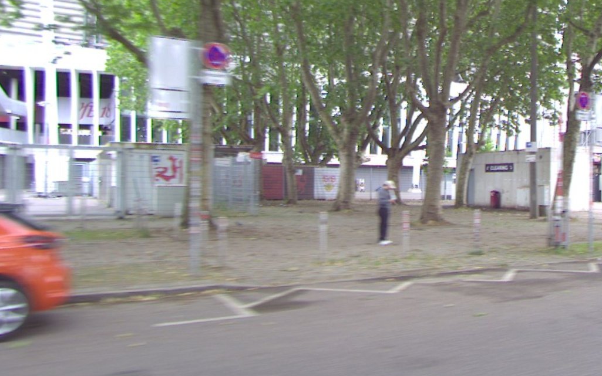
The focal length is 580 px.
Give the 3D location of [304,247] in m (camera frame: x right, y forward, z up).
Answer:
(0.12, 13.38, -1.30)

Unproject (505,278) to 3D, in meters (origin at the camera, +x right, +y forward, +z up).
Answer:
(3.32, 9.03, -1.43)

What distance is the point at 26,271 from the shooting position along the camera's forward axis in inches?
259

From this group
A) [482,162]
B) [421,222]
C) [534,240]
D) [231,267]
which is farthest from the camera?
[482,162]

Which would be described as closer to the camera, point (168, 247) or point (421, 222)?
point (168, 247)

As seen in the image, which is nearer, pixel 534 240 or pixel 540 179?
pixel 534 240

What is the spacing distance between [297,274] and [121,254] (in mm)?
3888

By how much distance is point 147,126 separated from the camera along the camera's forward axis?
66439 millimetres

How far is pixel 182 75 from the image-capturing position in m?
9.69

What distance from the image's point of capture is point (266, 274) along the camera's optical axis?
390 inches

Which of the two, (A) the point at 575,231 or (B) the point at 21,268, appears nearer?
(B) the point at 21,268

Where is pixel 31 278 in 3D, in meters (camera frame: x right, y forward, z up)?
(-2.69, 6.53, -0.88)

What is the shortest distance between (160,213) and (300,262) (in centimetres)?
1340

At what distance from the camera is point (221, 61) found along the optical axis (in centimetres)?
992

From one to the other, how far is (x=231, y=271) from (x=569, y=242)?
8545mm

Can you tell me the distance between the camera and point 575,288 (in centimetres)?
792

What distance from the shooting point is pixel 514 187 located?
32.0m

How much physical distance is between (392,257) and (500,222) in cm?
1015

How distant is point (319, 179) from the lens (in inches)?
1825

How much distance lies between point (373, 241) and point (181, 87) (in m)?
6.55

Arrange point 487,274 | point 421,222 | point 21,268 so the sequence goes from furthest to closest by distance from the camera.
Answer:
point 421,222, point 487,274, point 21,268

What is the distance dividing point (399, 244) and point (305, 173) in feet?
106

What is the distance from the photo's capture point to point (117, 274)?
950cm
